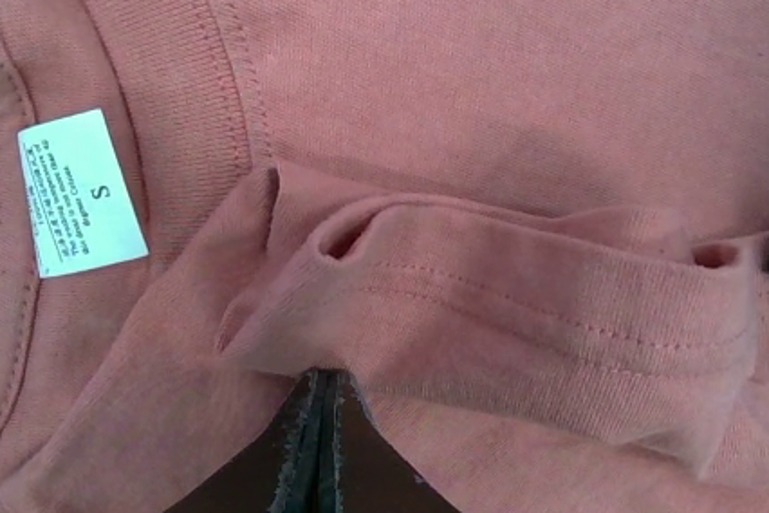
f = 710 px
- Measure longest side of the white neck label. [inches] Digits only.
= 1.1
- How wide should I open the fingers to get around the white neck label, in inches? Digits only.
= 0.7
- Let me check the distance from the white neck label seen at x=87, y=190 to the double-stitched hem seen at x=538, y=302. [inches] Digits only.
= 3.5
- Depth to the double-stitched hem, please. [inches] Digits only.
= 5.5
